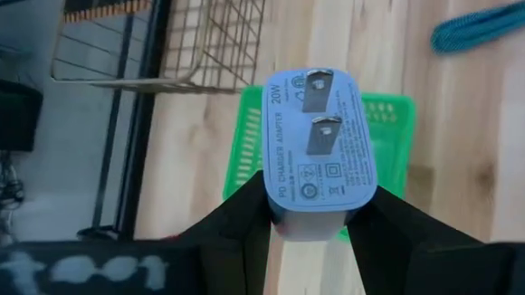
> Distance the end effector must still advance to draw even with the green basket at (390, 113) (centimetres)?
Approximately 13.5 cm
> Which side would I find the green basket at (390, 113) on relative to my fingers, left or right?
Right
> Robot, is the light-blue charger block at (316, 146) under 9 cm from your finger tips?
Yep
